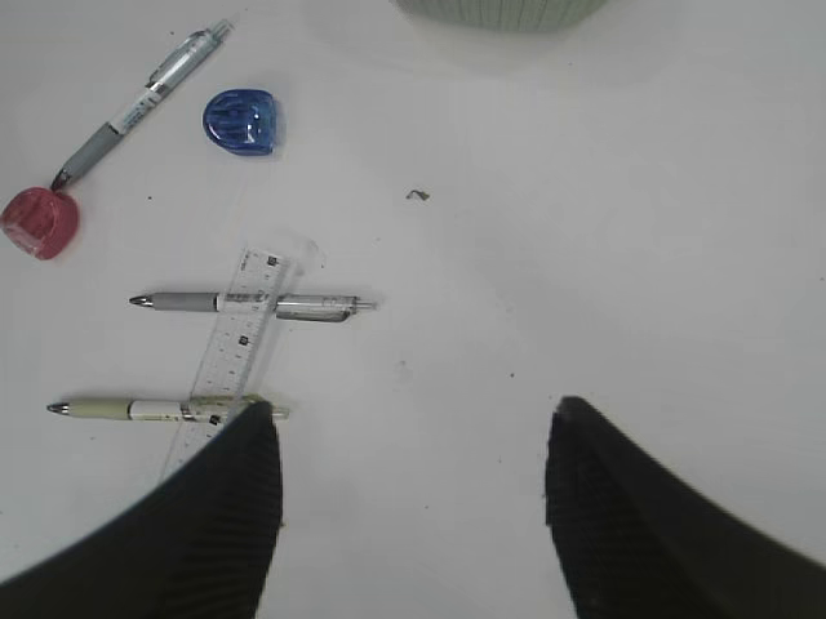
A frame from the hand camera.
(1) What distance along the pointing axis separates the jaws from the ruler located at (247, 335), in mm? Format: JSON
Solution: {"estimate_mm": 233}
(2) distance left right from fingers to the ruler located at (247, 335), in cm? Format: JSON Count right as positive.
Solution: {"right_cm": -9.2}
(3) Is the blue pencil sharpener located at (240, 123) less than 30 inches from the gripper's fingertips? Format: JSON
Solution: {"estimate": true}
